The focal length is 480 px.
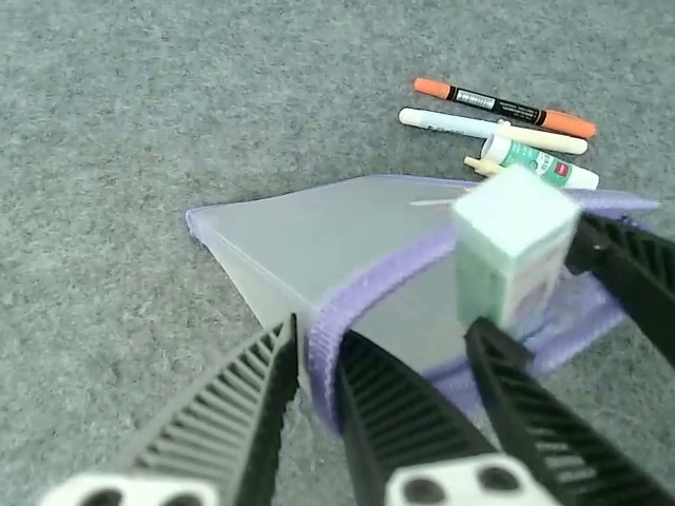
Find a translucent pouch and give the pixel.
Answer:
(348, 231)

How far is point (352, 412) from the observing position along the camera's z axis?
0.095m

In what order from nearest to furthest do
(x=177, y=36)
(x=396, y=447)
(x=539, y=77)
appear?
1. (x=396, y=447)
2. (x=177, y=36)
3. (x=539, y=77)

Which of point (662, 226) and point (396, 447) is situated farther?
point (662, 226)

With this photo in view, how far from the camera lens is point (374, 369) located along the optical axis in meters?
0.106

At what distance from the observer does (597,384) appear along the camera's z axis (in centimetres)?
31.5

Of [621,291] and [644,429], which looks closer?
[621,291]

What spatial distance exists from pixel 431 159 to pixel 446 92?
0.055 meters

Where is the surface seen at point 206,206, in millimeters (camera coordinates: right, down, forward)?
(-83, -30, 305)

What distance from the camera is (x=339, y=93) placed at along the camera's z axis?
34.3cm

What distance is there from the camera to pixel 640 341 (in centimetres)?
32.8

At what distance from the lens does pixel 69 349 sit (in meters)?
0.271

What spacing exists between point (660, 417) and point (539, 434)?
0.291 meters

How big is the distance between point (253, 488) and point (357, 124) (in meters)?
0.290

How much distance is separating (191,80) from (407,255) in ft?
0.889

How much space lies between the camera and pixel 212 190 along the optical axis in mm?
309

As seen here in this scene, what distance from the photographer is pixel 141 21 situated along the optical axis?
33.4 cm

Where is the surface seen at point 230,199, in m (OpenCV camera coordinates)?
(-0.069, -0.035, 0.309)
